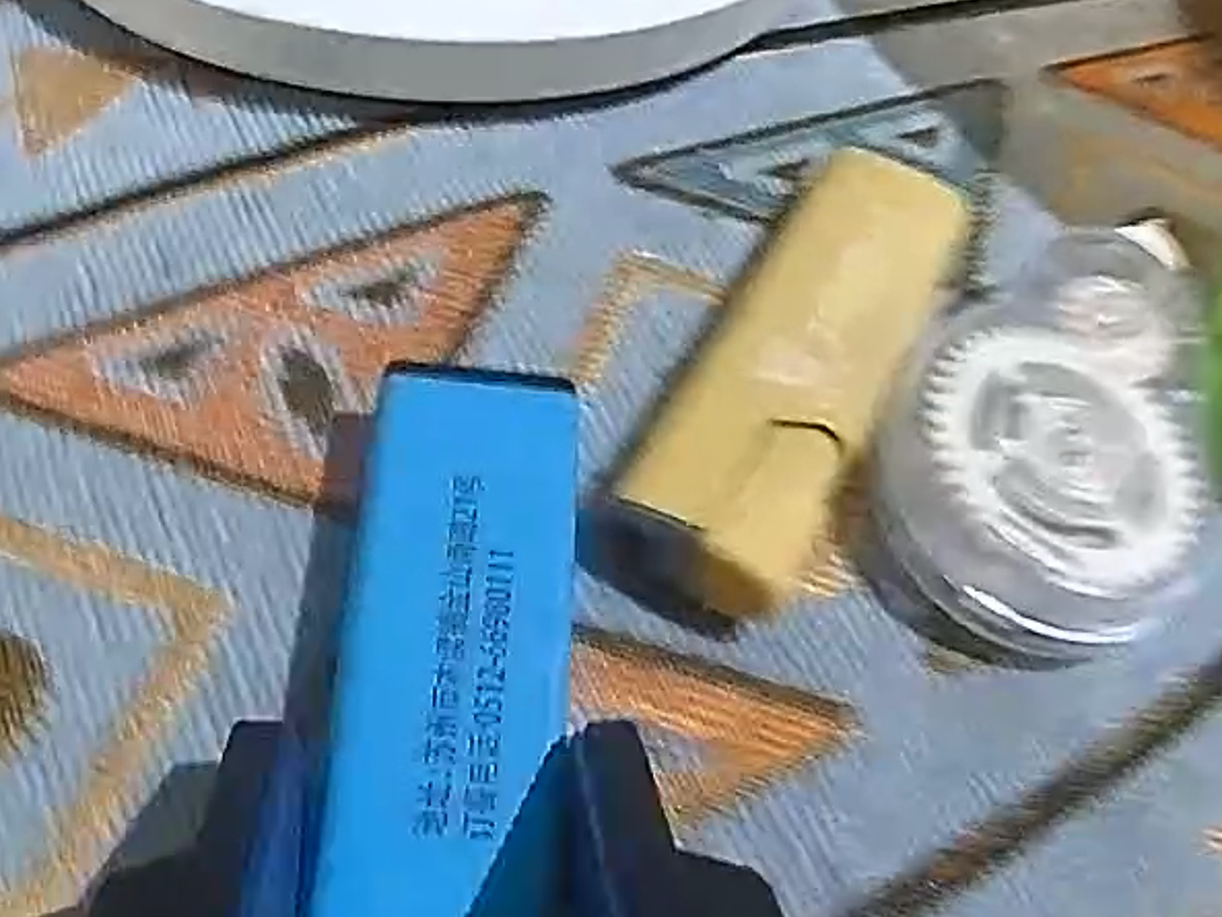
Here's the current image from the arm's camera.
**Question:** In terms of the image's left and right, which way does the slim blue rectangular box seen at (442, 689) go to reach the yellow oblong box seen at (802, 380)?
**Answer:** Right.

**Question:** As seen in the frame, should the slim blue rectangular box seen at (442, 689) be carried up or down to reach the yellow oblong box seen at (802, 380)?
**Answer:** Up.

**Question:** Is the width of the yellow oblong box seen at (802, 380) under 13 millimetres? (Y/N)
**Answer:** N.

